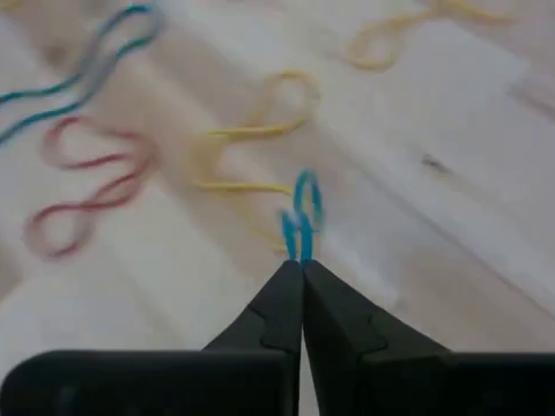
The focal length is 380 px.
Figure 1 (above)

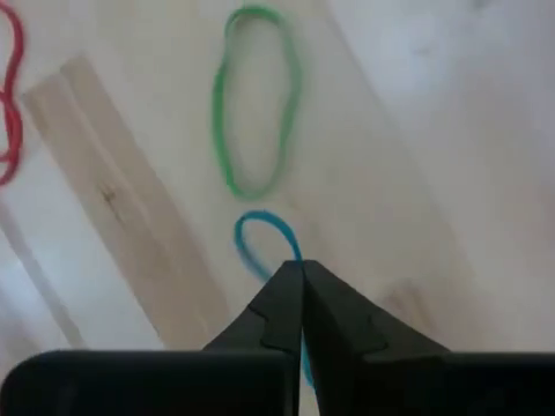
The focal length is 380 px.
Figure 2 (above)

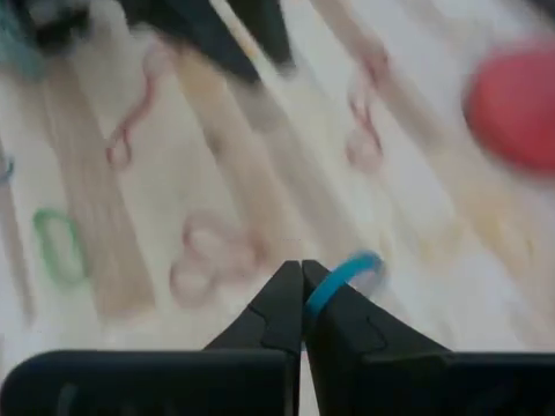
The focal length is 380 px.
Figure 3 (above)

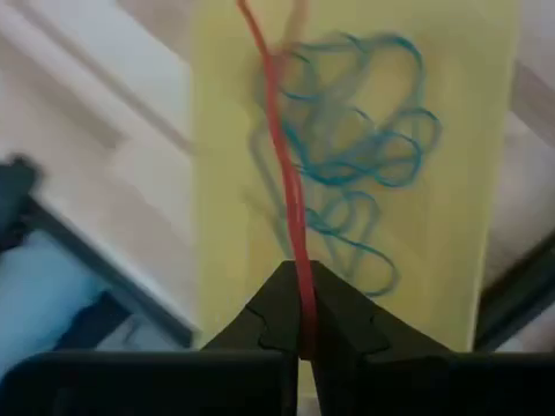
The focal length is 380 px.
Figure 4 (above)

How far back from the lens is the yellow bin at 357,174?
around 22.3 centimeters
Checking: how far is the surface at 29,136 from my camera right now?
around 25.3 centimeters
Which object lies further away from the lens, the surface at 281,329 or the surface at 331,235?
the surface at 331,235
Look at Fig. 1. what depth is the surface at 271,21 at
around 23.0 centimeters
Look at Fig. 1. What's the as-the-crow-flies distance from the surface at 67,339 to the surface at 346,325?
around 17.6 centimeters
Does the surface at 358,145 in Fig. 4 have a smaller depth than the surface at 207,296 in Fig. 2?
no
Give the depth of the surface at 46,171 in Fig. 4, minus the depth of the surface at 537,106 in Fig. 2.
11.5 centimeters
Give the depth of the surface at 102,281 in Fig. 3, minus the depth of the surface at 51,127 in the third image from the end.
12.8 centimeters
